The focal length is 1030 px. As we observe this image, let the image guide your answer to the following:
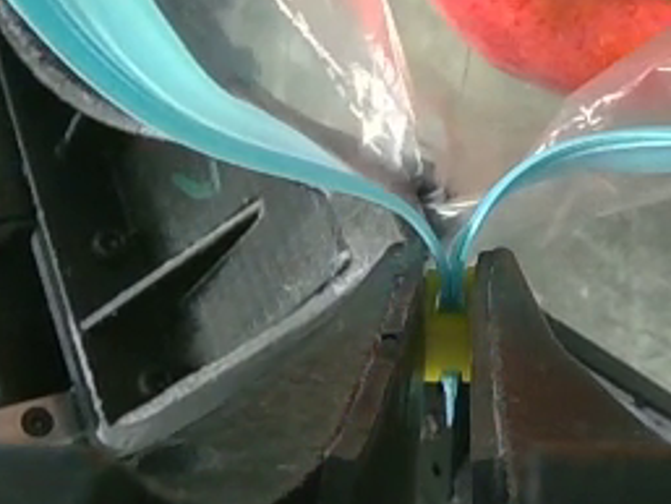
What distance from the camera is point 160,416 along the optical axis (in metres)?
0.19

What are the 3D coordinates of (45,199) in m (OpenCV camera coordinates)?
(-0.057, -0.011, 0.216)

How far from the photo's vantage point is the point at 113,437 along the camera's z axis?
199 millimetres

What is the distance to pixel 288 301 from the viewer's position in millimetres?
178

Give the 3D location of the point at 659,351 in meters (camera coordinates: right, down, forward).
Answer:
(0.103, 0.032, 0.322)

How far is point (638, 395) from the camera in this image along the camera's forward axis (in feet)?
1.10

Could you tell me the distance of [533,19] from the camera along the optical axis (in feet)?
0.56

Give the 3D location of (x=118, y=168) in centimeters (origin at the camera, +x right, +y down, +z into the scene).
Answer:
(-4.4, -1.8, 22.2)

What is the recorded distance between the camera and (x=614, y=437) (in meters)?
0.08

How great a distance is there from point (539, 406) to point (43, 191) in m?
0.15

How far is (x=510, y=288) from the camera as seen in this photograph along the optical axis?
125mm

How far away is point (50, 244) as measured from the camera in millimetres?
213

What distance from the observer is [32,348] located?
223 millimetres
